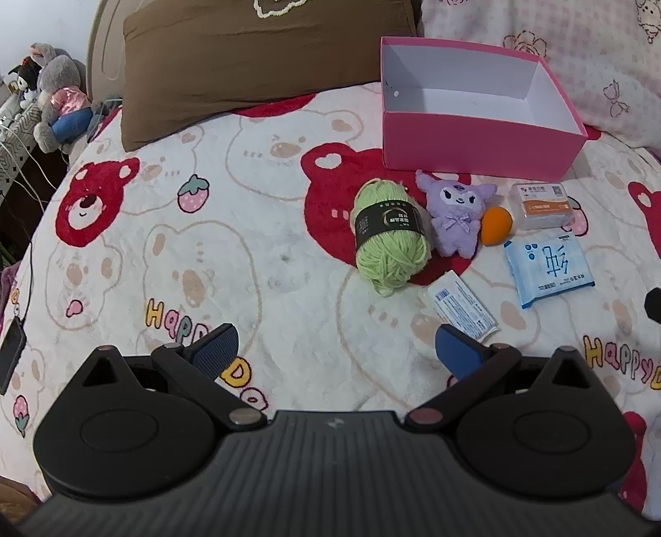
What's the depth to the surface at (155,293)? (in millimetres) Depth: 400 mm.
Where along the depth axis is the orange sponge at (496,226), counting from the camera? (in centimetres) Roughly 35.9 cm.
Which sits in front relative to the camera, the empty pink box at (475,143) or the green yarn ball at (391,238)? That would be the green yarn ball.
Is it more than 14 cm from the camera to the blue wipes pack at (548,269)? Yes.
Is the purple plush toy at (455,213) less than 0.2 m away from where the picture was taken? No.
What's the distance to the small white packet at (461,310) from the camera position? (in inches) Estimated at 12.7 in.
